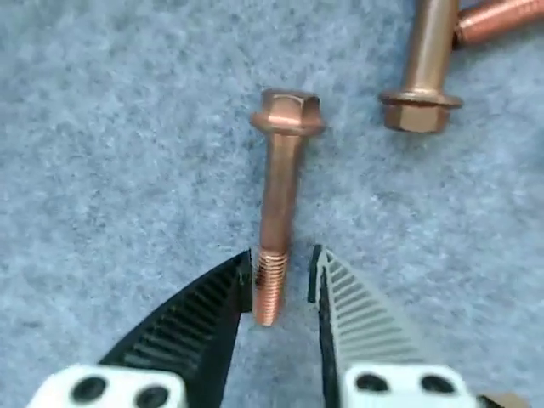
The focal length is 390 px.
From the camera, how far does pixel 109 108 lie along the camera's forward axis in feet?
0.36

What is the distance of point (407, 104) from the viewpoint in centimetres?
9.2

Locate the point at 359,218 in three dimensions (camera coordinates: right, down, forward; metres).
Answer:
(0.028, 0.005, 0.115)

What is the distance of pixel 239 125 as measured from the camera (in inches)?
4.27

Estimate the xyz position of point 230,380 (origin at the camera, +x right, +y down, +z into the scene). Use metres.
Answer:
(-0.012, 0.064, 0.137)

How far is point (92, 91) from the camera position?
109 mm

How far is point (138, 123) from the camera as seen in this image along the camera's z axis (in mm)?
111

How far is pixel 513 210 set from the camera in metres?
0.11

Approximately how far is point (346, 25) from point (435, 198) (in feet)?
0.18

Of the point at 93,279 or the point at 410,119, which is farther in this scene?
the point at 93,279

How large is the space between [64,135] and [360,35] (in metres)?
0.09

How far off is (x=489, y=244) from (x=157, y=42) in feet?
0.36

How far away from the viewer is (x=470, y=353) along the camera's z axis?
128 millimetres

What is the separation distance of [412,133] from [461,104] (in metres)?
0.01

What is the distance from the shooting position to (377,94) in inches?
4.07

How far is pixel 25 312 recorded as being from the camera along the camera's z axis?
134mm

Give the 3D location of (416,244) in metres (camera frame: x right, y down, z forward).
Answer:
(0.045, 0.013, 0.116)

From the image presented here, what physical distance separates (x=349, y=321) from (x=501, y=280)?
0.190 feet
